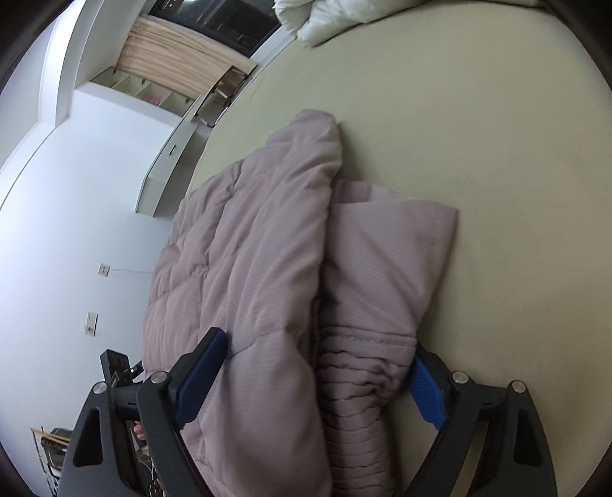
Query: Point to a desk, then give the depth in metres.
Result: (172, 153), 1.59 meters
